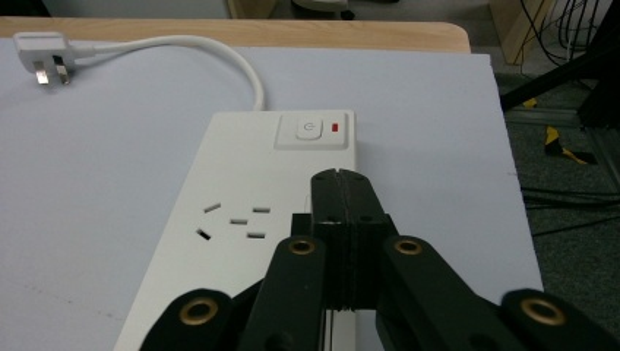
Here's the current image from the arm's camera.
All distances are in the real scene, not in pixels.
The vector from the spot at [227, 174] to the spot at [345, 95] has a length of 11 cm.
From the lens, the spot at [345, 95] is about 23 cm away.
The distance separating the spot at [278, 141] and the spot at [512, 242] is roughly 12 cm.
The depth at the spot at [366, 250] is 8 cm.
The spot at [277, 145] lies at roughly 16 cm from the camera.
The spot at [278, 141] has a depth from the camera of 17 cm.
The actual distance between the spot at [233, 287] and the spot at [277, 145] is close to 8 cm.
